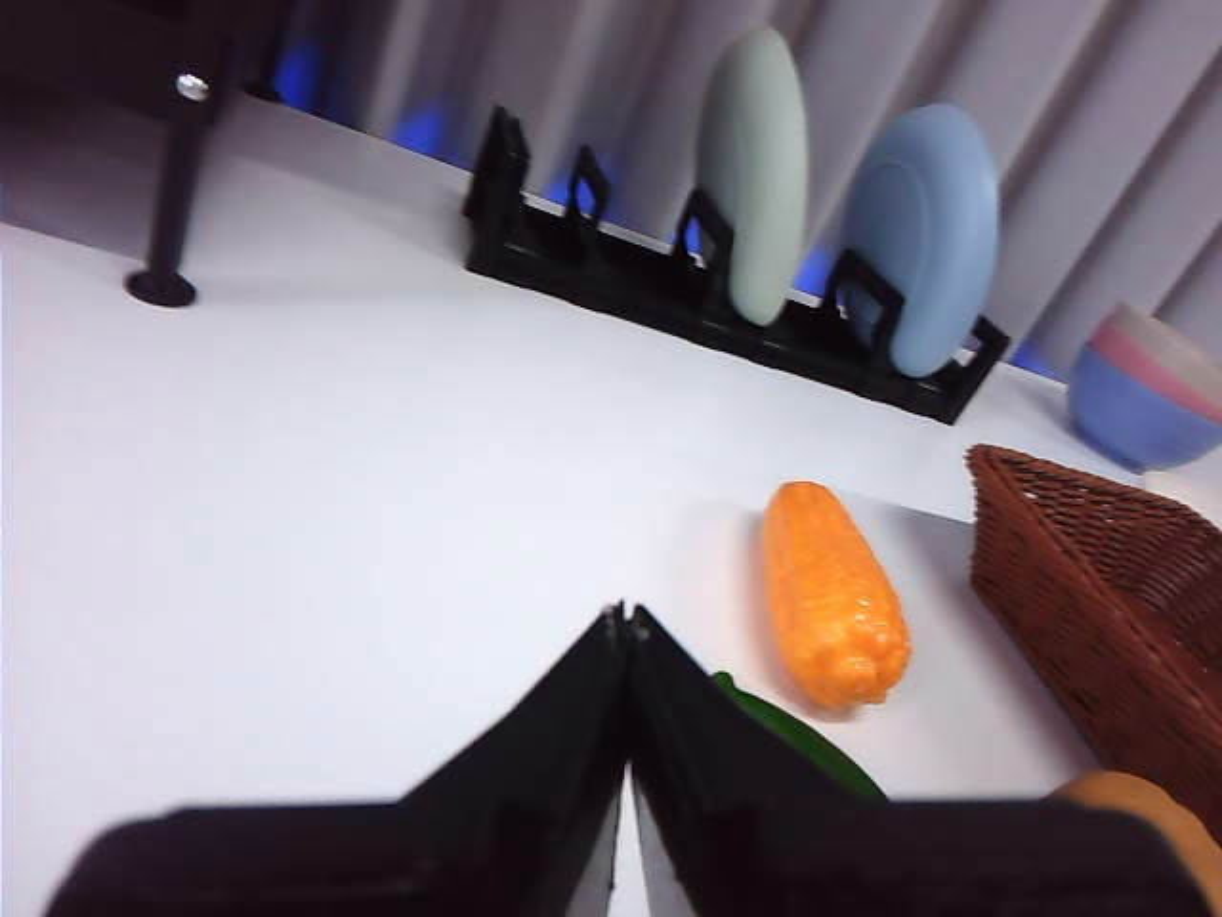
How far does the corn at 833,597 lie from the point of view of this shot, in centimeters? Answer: 32.0 cm
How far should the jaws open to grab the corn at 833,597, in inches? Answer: 1.9 in
